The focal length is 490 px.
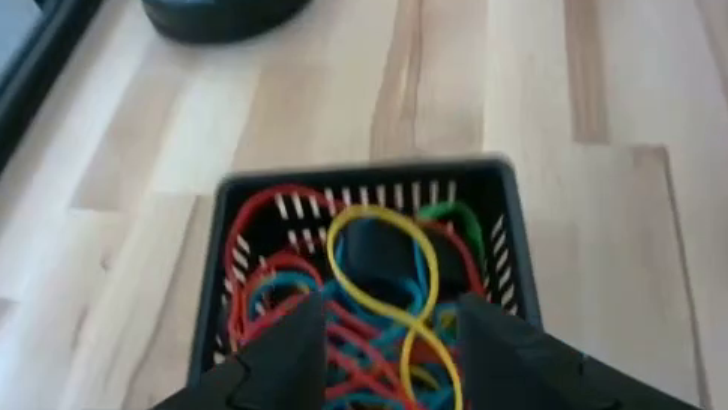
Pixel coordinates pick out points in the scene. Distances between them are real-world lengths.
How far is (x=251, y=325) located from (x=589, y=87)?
0.700 feet

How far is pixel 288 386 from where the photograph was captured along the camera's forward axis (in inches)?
2.53

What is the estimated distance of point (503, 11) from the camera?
0.301m

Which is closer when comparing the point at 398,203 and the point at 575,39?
the point at 398,203

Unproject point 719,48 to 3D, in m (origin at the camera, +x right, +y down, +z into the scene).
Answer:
(0.190, -0.083, 0.268)

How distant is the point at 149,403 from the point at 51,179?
150 mm

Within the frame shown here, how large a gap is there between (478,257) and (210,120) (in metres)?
0.179

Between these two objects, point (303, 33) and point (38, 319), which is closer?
point (38, 319)

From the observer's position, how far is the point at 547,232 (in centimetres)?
22.3

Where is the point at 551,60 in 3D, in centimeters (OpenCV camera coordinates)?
(10.4, -8.0, 27.7)

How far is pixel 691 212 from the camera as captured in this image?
0.221 meters

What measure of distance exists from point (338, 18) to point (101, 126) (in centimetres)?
16.1

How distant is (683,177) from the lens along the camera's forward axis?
0.230 metres

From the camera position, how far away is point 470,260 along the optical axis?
0.174 meters

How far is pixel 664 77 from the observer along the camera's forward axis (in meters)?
0.262

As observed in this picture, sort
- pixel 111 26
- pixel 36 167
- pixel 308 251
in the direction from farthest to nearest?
1. pixel 111 26
2. pixel 36 167
3. pixel 308 251

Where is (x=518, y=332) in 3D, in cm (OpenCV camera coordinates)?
(2.6, 2.2, 8.3)

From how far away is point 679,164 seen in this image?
0.768 ft

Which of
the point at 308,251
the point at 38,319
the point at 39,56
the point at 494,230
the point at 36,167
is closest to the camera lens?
the point at 494,230

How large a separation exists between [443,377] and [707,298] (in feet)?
0.422

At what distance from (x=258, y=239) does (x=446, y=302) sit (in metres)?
0.079

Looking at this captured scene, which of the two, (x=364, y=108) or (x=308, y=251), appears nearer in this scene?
(x=308, y=251)

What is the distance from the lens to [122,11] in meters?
0.345
